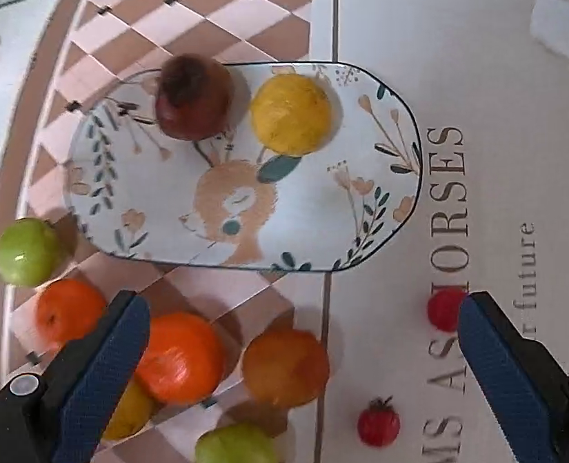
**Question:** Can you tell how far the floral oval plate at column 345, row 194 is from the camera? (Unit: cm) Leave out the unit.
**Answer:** 30.4

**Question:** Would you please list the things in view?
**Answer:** An oval plate with a floral pattern, several fruits in red, orange, yellow and green, a printed table covering and two gripper fingers.

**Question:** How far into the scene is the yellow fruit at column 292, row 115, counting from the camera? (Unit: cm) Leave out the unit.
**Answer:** 26.9

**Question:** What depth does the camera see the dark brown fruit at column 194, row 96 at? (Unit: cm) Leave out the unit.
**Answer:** 27.3

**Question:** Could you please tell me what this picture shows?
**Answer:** It shows a gripper over a table with a decorated oval plate and several colourful round fruits on and around it.

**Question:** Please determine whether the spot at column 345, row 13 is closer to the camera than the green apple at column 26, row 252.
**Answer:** Nope.

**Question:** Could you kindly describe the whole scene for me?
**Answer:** A white oval plate with a floral design holds a dark reddish-brown fruit and a yellow fruit. More round fruits in green, red, orange and yellow lie on the table covering, which has a checked section and a pale section with printed lettering. Two dark gripper fingers reach in from the lower left and lower right.

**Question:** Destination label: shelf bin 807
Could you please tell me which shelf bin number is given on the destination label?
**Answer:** The destination label gives shelf bin 807.

